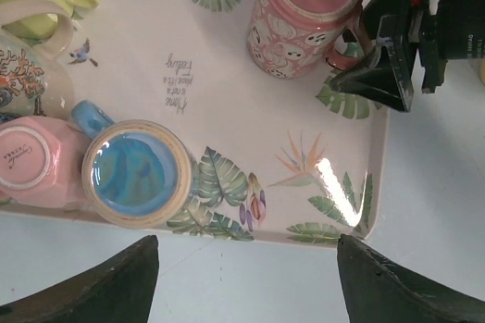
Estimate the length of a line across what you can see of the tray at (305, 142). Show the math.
Real span ≈ 33.7 cm
Edge pixels: (77, 96), (386, 117)
Span in pixels = √((386 − 77)² + (117 − 96)²) = 310 px
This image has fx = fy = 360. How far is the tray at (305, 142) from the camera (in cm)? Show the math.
Distance = focal length × real span ÷ span in pixels = 360 × 33.7 ÷ 310 = 39.1 cm
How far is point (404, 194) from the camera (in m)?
0.418
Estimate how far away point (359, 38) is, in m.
0.343
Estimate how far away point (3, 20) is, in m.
0.282
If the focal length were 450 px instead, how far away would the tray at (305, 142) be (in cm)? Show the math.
Distance = focal length × real span ÷ span in pixels = 450 × 33.7 ÷ 310 = 48.9 cm
